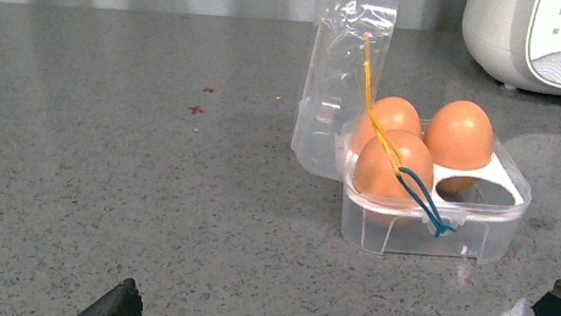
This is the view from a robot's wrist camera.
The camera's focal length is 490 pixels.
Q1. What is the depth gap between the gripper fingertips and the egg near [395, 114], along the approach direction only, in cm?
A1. 19.3 cm

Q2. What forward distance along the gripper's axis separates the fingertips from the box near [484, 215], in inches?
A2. 5.3 in

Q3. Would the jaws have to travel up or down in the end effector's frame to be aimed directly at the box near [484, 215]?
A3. down

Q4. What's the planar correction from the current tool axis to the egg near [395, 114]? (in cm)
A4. right 5.0 cm, down 3.2 cm

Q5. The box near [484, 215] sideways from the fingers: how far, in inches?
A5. right 3.5 in

